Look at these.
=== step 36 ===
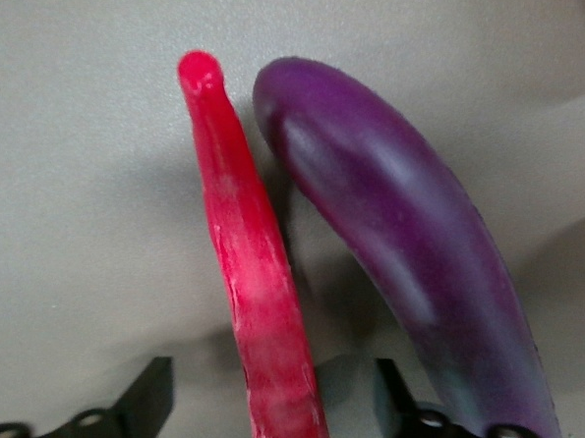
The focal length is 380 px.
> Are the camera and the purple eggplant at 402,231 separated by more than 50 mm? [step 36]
Yes
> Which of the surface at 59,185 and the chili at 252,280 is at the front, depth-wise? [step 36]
Pretty sure it's the chili at 252,280.
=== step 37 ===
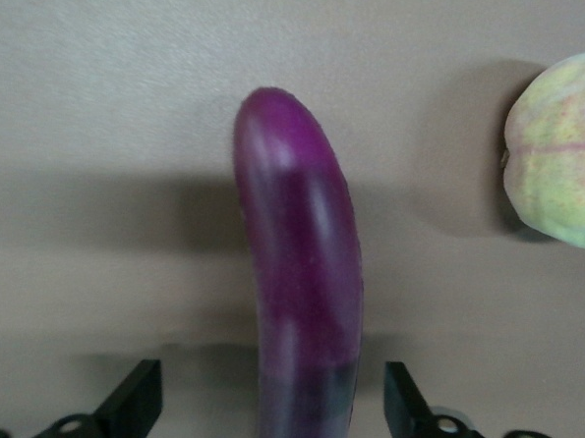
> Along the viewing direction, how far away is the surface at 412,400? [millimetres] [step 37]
117 mm or so.
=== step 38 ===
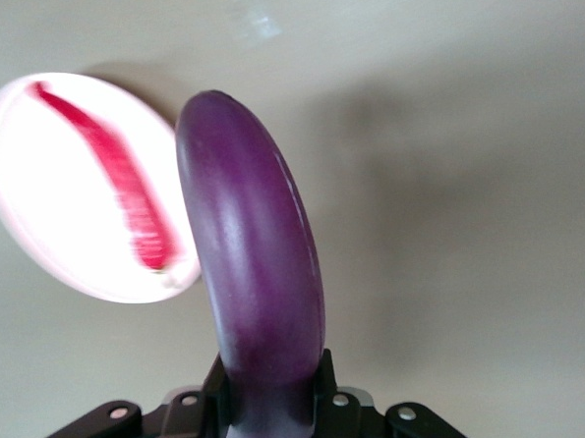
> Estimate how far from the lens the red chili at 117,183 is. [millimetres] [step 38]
Roughly 302 mm.
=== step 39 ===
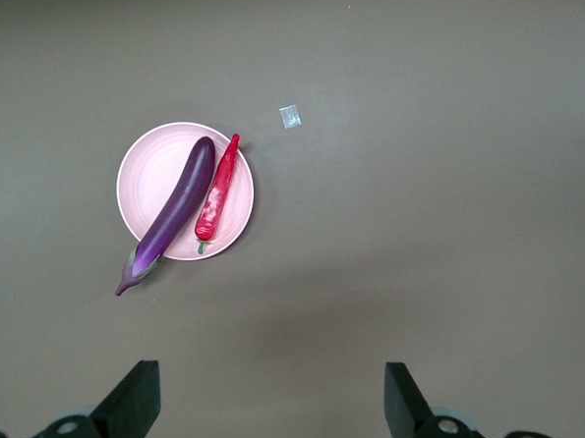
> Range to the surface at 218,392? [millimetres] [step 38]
Roughly 125 mm from the viewpoint.
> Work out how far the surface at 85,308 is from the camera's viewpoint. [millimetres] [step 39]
Estimated at 593 mm.
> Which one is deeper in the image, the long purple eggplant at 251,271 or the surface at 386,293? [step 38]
The farther one is the surface at 386,293.
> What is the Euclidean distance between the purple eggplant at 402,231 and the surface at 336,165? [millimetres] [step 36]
Estimated: 24 mm.
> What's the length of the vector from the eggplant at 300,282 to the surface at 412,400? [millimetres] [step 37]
Around 52 mm, point to point.
